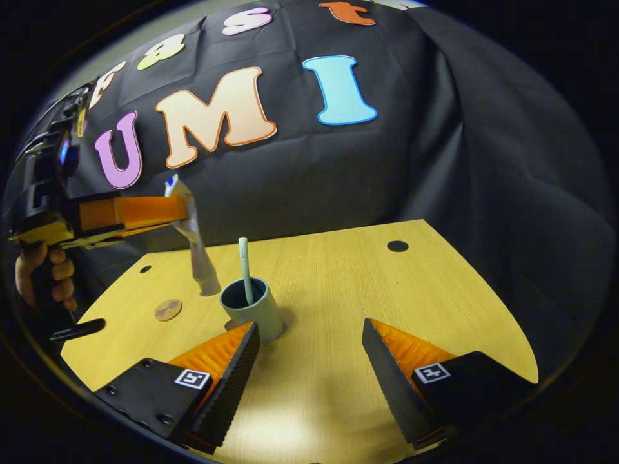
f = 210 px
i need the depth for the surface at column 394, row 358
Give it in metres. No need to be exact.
Close to 0.08 m.

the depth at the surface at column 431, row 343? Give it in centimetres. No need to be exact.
23 cm or so.

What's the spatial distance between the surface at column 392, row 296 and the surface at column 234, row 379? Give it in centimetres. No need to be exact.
Estimated: 34 cm.

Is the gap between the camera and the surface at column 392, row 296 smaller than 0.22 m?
Nope

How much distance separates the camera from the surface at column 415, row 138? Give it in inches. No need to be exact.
Its depth is about 20 in.

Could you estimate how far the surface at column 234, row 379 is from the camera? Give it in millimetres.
It's roughly 74 mm from the lens.

